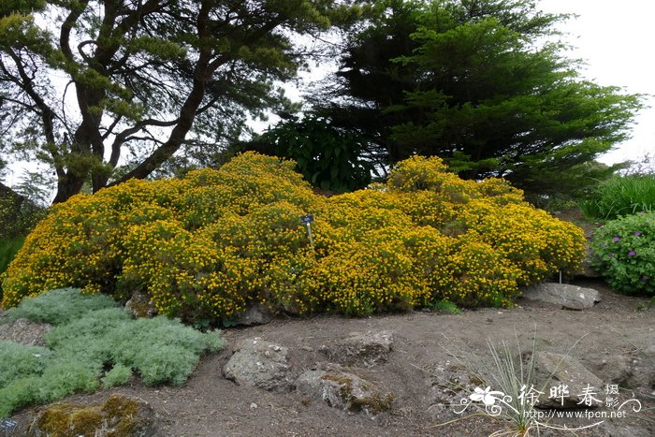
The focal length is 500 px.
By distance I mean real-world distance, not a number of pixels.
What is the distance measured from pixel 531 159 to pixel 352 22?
4.18 meters

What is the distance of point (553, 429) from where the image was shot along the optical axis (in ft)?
9.75

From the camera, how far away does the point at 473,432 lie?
295cm

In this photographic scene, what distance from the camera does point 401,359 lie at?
3701 millimetres

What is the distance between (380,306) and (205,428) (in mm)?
2252

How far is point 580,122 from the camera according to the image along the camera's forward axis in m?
7.89

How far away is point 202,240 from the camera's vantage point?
15.8 ft

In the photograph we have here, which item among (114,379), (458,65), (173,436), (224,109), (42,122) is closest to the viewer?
(173,436)

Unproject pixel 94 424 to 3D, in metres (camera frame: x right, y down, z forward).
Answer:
(-1.29, 1.15, 2.79)

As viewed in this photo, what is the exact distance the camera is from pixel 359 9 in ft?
28.0

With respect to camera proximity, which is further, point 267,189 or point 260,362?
point 267,189

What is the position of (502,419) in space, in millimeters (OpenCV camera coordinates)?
(1036, 1194, 2969)

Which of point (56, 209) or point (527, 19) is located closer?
point (56, 209)

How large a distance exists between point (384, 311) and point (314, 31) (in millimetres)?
6589

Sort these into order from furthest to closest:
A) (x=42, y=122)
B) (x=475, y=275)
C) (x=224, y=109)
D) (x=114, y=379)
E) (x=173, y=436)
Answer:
(x=224, y=109) → (x=42, y=122) → (x=475, y=275) → (x=114, y=379) → (x=173, y=436)

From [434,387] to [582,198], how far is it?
258 inches

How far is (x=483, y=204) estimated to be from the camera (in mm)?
6102

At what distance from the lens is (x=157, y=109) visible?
11.7 metres

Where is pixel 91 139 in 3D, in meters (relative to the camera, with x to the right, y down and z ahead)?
(-4.77, -1.59, 10.10)

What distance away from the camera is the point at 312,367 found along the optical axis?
361 cm

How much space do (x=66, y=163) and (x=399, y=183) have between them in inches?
202

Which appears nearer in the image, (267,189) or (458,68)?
(267,189)

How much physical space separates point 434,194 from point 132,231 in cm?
358
